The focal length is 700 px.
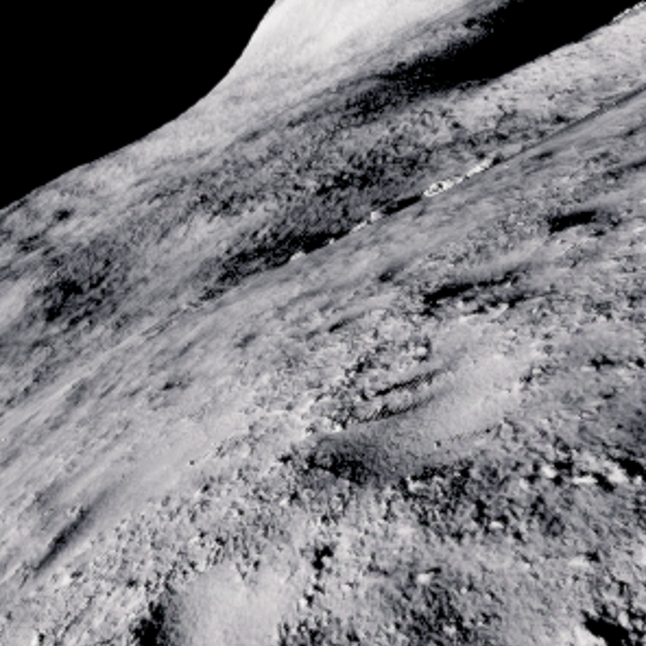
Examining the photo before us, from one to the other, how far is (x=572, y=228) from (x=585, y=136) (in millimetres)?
5465

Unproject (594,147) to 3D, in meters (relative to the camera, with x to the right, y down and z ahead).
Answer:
(2.95, -1.98, 8.21)

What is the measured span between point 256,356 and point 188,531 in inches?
146

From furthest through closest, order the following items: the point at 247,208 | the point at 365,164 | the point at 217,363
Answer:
the point at 247,208, the point at 365,164, the point at 217,363

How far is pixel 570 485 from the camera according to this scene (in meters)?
2.08

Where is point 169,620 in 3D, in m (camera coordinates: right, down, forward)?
(-0.59, 1.12, 2.64)

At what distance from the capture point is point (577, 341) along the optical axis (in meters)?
3.05

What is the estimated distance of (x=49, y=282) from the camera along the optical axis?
75440 millimetres

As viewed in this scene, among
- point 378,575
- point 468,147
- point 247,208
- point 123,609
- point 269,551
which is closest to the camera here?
point 378,575

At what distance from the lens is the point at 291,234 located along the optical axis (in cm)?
4444

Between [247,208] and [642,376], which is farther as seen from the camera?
[247,208]

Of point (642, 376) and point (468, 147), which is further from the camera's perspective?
point (468, 147)

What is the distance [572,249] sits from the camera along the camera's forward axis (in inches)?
175

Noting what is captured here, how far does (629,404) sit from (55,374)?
3561cm

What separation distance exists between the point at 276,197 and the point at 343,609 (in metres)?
61.3

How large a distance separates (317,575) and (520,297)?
2.22 metres

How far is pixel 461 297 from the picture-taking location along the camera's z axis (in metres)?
4.71

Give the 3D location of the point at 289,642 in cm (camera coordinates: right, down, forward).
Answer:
(-11, 93, 210)

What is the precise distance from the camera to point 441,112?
61356mm

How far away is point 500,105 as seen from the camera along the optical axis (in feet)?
173

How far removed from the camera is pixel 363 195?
46.8m

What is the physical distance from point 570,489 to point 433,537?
1.37ft

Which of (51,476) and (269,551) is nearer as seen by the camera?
(269,551)
